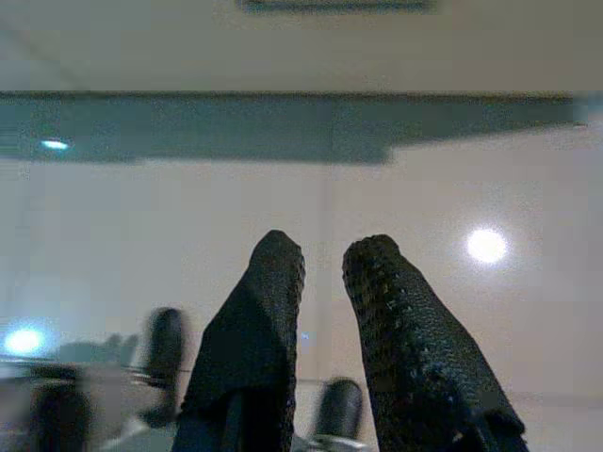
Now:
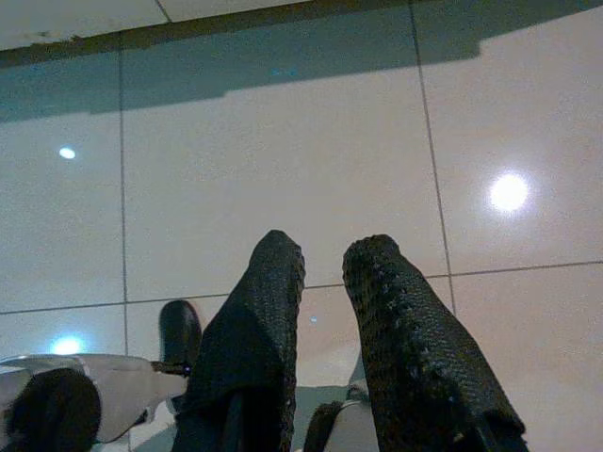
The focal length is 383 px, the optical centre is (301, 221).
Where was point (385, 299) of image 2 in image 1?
on the gripper
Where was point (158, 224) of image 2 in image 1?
[54, 289]
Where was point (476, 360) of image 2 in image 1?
on the gripper
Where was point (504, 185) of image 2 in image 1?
hidden
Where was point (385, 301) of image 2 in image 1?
on the gripper
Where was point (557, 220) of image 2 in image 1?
hidden
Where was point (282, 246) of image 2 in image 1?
on the gripper
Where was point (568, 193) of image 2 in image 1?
hidden
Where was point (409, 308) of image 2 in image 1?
on the gripper
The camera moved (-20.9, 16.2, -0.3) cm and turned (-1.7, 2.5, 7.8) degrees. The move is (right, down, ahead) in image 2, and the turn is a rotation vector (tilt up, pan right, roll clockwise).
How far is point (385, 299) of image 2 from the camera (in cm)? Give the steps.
Same point in image 1: it moves with the camera, so can't triangulate
Estimated depth: about 7.2 cm
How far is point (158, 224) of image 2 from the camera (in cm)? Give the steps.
Same point in image 1: (54, 289)
Lens distortion: small
Without the rotation = (54, 289) rotated by (1.7, -2.5, -7.8) degrees = (42, 314)
Parallax in x = 42 - 158 = -116 px
Pixels from centre = 42 - 301 = -259 px
Depth = (focal length * move right - pixels from centre * move ahead) / parallax = (383 * (-20.9) - (-259) * (-0.3)) / (-116) = (-8004.7 - 77.7) / (-116) = -8082.4 / (-116) = 69.7 cm
